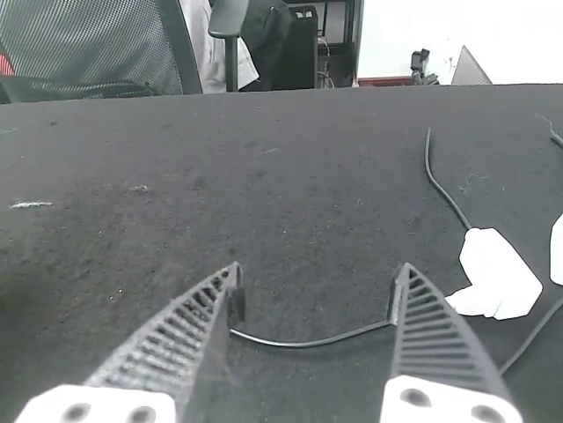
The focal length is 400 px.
What's the length of the vector from the point at column 164, row 112 to the point at column 325, row 117 in millimetres? A rough figure will do. -> 159 mm
What's the range from the camera to the point at column 325, row 117 in millimetres? A rough figure will do. -> 365 mm
Which object, the point at column 499, row 92 or the point at column 526, row 258, has more distance to the camera? -> the point at column 499, row 92
Camera-to-point at column 91, row 305 range in millimetres? A rough figure will do. -> 256 mm
Find out if the point at column 164, row 112 is farther than 230 mm from the camera
(yes/no) -> yes
